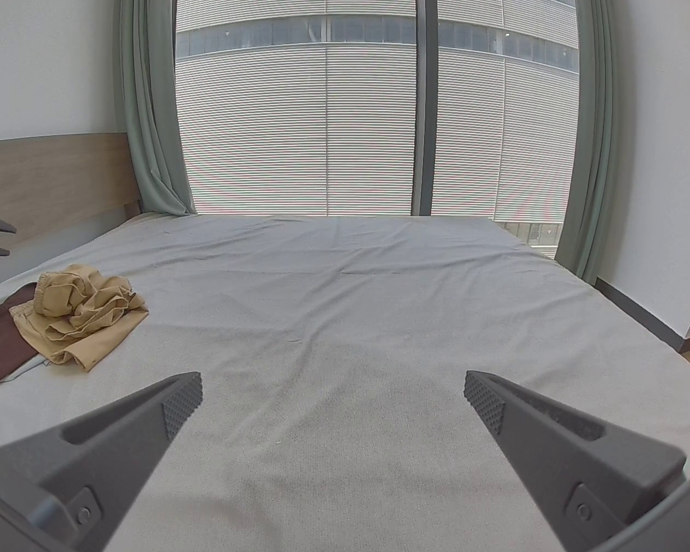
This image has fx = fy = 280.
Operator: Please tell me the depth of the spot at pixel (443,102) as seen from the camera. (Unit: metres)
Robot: 1.223
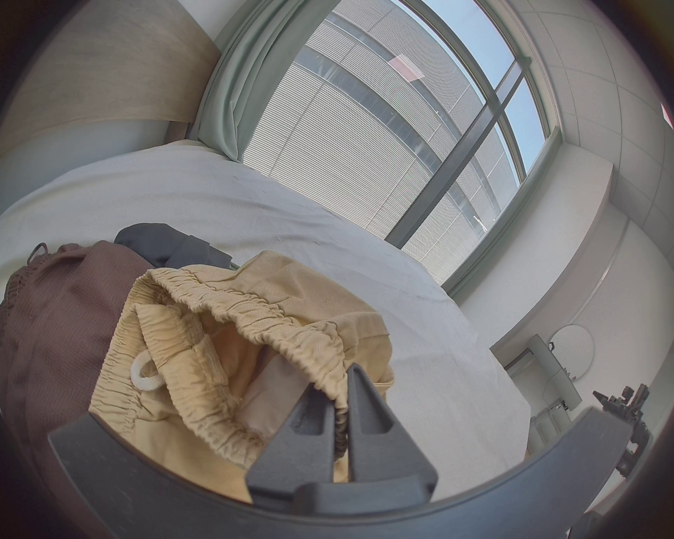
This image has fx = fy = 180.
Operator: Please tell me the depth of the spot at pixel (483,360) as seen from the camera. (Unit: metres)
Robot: 0.622
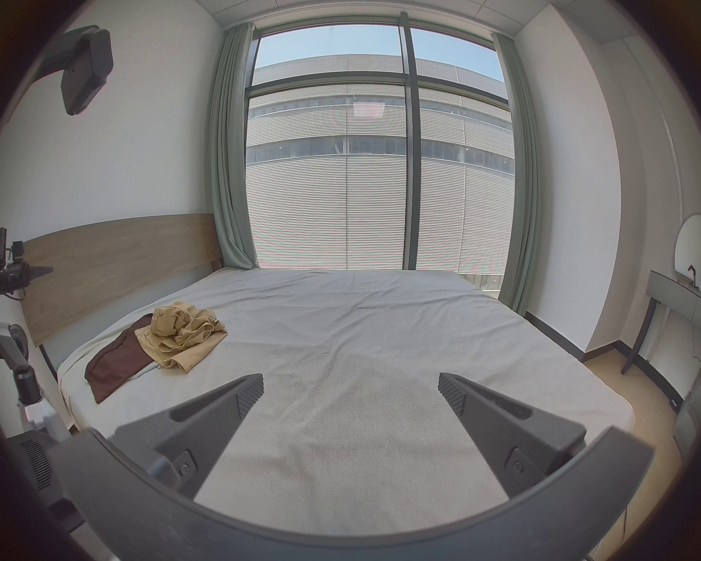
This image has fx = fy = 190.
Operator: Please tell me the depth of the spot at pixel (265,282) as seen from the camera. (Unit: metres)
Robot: 1.129
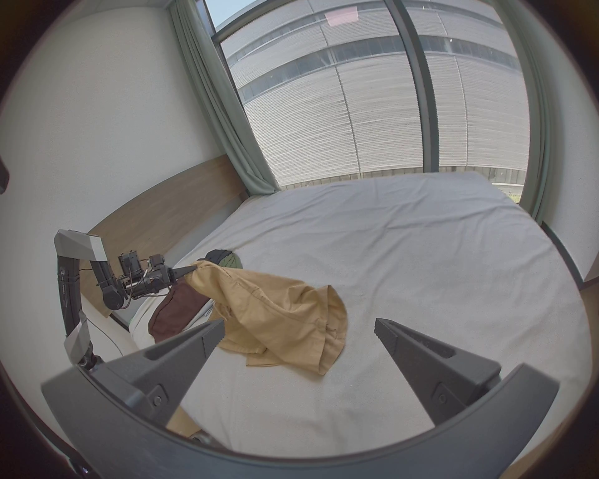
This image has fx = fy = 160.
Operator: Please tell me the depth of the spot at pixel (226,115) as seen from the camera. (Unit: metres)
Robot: 1.050
